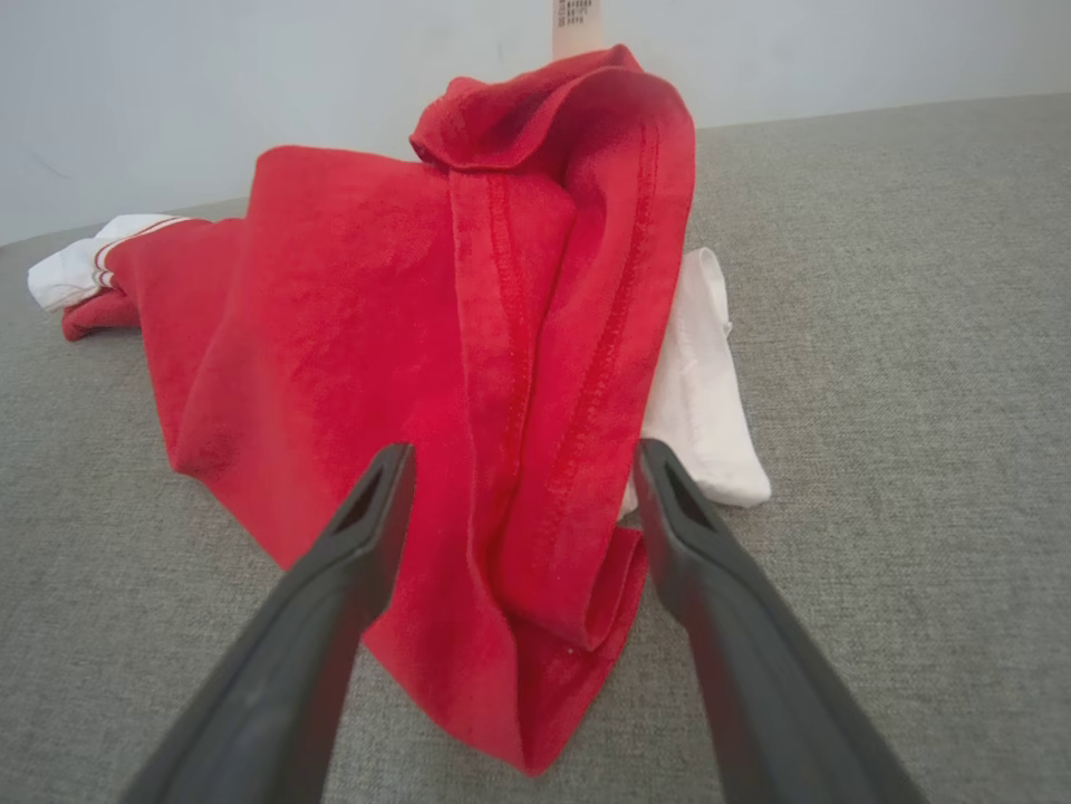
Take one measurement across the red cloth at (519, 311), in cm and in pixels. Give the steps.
True size ≈ 18.3 cm
Edge pixels: (278, 561), (692, 132)
Size in the image = √((692 - 278)² + (561 - 132)²) = 596 px
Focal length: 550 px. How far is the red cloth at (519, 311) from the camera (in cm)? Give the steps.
Distance = focal length × true size / size in the image = 550 × 18.3 / 596 = 16.9 cm
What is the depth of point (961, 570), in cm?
13.5
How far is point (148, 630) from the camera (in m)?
0.164
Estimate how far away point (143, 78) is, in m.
0.518
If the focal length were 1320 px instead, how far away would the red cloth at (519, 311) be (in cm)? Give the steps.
Distance = focal length × true size / size in the image = 1320 × 18.3 / 596 = 40.5 cm
